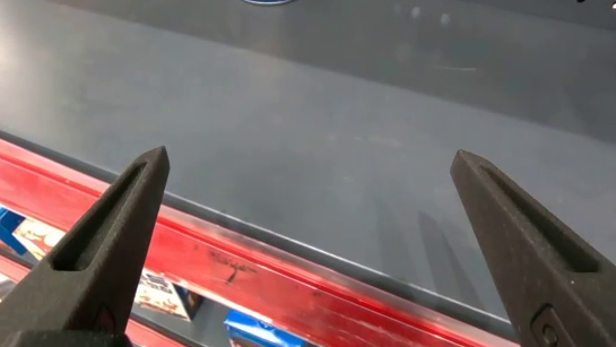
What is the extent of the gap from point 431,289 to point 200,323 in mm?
421

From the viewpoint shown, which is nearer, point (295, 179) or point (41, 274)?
point (41, 274)

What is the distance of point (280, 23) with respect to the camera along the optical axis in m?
0.260

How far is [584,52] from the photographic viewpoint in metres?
0.251

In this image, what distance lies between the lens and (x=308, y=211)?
6.66 inches

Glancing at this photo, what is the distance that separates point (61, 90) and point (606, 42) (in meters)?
0.357

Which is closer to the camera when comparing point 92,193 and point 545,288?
point 545,288

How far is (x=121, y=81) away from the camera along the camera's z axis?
0.714 feet

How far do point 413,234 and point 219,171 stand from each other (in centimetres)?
9.6

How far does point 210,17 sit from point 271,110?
10.7 cm

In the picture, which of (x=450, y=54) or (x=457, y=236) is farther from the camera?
(x=450, y=54)

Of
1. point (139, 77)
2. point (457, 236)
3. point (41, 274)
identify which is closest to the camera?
point (41, 274)

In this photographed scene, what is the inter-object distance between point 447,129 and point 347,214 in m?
0.079

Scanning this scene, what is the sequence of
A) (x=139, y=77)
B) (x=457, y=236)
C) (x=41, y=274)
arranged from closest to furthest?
(x=41, y=274)
(x=457, y=236)
(x=139, y=77)

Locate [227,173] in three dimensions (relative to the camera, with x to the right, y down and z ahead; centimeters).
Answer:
(-4.0, 0.0, 18.1)

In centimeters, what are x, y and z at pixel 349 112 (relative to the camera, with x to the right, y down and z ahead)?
(2.3, -3.4, 20.9)

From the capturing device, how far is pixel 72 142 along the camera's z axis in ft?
0.613

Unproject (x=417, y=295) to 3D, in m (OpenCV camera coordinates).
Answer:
(0.043, 0.048, 0.148)

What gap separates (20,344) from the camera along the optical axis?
0.056 m

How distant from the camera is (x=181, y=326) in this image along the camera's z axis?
490 millimetres

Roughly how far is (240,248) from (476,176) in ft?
0.332

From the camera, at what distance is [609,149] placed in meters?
0.198

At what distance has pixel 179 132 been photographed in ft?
0.642
